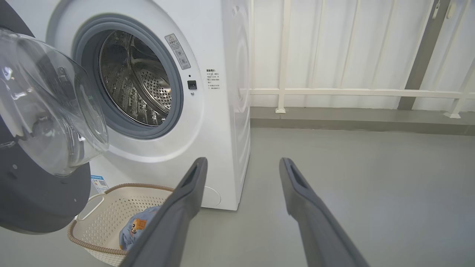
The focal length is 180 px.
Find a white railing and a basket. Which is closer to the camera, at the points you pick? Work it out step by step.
White railing: pixel (337, 92), depth ≈ 119.3 cm
Basket: pixel (94, 229), depth ≈ 54.7 cm
Comparison: 54.7 < 119.3
Answer: basket
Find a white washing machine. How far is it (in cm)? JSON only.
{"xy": [159, 49], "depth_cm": 43.3}
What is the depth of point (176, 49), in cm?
42.9
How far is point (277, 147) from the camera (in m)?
1.05
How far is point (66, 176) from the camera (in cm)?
36.0
